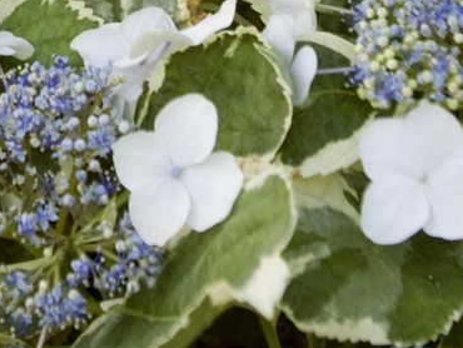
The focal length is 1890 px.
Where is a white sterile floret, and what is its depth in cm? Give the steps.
Position in the image: (144, 44)
Edge pixels: (85, 64), (233, 14)
Size in the image = sqrt((233 - 85)^2 + (64 - 14)^2) = 156 px
True size: about 4.1 cm
Depth = focal length * true size / size in the image = 1890 * 4.1 / 156 = 49.7 cm
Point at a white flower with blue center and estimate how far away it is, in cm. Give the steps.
Position in the image: (178, 172)
Edge pixels: (164, 244), (192, 94)
Size in the image = sqrt((192 - 164)^2 + (244 - 94)^2) = 153 px
True size: about 3.8 cm
Depth = focal length * true size / size in the image = 1890 * 3.8 / 153 = 46.9 cm
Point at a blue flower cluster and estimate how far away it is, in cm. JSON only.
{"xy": [26, 198], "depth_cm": 49.8}
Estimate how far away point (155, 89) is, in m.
0.492
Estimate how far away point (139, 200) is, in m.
0.468
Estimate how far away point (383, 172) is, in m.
0.465
